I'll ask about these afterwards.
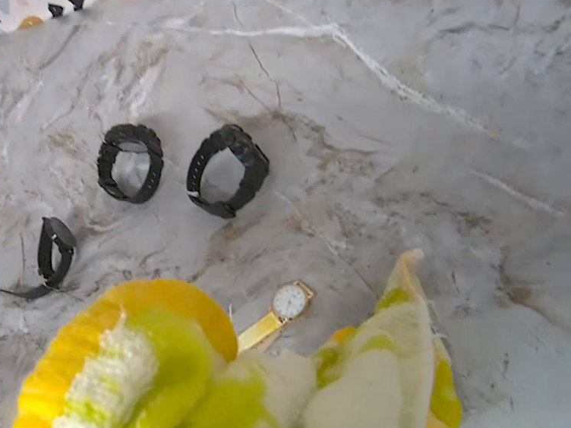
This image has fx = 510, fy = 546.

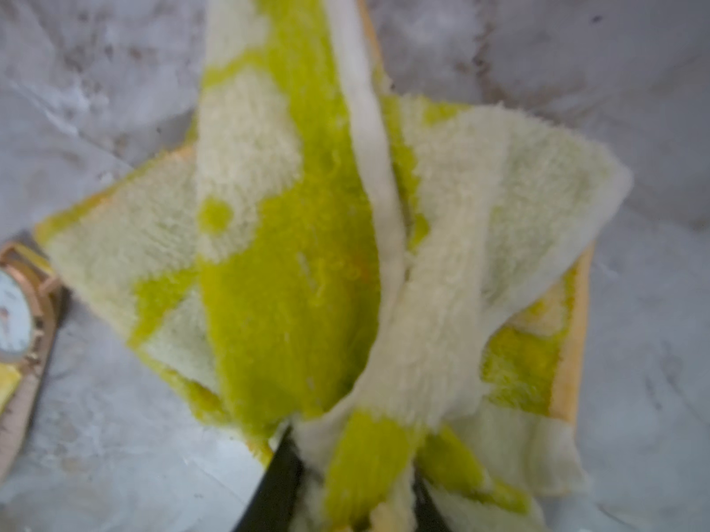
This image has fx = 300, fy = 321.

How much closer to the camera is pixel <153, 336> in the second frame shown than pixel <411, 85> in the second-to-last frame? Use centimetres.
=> 44.8 cm
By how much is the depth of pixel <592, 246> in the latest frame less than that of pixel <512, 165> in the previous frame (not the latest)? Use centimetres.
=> 37.3 cm
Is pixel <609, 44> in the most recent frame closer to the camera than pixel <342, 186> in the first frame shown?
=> Yes
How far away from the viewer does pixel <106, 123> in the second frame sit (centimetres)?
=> ~8.3 cm
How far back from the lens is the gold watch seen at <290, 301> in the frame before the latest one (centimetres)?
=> ~44.6 cm
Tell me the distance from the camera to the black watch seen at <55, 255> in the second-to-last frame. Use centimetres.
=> ~53.1 cm
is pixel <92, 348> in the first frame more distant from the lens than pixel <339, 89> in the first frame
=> No
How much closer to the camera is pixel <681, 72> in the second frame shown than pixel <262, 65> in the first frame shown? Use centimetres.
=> 49.1 cm
